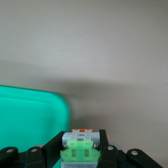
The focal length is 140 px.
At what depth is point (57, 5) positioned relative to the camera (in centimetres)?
23.5

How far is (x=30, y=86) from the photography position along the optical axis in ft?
0.815

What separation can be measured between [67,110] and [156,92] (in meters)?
0.173

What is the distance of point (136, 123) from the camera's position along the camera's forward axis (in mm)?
262

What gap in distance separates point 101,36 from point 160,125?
21.1cm

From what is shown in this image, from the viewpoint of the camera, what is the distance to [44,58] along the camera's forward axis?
244 mm

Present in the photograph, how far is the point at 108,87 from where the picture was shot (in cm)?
25.3

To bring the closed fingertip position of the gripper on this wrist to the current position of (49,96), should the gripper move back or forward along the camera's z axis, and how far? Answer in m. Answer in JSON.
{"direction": "forward", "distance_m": 0.062}

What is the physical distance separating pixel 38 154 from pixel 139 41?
0.238 metres

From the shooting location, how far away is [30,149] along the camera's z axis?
11.2 centimetres

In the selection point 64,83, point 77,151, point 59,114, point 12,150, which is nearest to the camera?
point 12,150

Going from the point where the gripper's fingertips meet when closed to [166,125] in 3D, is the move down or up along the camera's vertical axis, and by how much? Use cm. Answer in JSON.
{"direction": "down", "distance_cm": 2.1}

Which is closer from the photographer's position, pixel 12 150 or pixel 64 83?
pixel 12 150

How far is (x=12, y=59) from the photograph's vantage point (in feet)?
0.796

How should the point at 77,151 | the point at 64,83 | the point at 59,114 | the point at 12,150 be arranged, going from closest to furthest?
the point at 12,150 → the point at 77,151 → the point at 59,114 → the point at 64,83

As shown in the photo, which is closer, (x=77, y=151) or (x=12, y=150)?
(x=12, y=150)

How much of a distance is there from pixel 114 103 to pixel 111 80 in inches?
1.76

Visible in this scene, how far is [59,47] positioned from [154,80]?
0.619 feet

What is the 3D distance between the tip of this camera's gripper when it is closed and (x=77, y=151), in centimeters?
4.1

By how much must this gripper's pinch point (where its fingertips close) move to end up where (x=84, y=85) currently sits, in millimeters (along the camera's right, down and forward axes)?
(3, -61, 87)

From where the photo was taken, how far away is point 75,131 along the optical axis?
0.499 feet

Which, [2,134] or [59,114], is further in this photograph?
[2,134]

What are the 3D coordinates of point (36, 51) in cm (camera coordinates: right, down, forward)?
(-8.3, -5.8, 24.2)

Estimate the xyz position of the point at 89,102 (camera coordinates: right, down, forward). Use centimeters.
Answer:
(1.0, 3.5, 25.5)

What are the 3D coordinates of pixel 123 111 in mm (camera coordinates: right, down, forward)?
(76, 53, 259)

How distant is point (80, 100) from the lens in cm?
25.4

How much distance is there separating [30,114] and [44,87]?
5.7 centimetres
